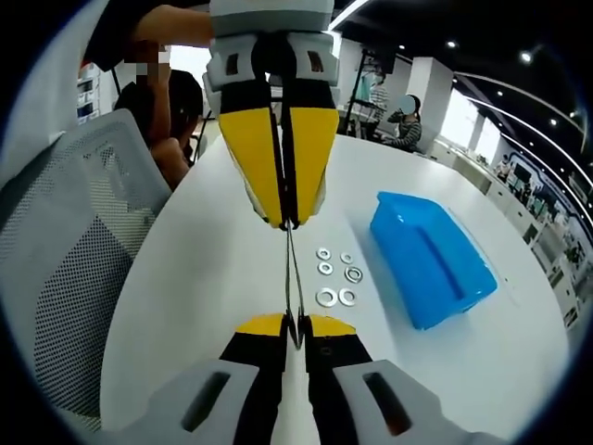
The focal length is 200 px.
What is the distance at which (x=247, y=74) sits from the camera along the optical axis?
0.232ft

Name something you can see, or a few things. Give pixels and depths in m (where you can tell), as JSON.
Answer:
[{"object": "washers", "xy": [325, 272], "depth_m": 0.187}, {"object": "white table", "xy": [195, 279], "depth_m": 0.155}, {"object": "tweezers", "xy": [292, 269]}]

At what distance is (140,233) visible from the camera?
193mm

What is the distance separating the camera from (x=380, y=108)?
1460mm

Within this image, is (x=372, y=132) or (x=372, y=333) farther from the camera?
(x=372, y=132)

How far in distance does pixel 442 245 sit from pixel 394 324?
157mm

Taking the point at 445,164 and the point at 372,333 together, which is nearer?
the point at 372,333

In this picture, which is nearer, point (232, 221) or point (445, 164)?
point (232, 221)

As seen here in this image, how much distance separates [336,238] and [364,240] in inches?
1.49

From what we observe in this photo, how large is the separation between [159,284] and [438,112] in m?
4.652

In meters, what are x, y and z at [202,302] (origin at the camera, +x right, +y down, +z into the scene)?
(-0.079, 0.064, 0.140)

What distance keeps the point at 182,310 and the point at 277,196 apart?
134mm

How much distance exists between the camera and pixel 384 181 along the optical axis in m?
0.398

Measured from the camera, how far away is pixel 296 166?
0.067 metres

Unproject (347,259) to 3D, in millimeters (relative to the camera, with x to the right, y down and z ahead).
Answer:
(54, 36, 206)

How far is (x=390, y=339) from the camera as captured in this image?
0.137 m

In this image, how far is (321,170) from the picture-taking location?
0.068 m

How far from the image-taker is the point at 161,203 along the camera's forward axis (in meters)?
0.239
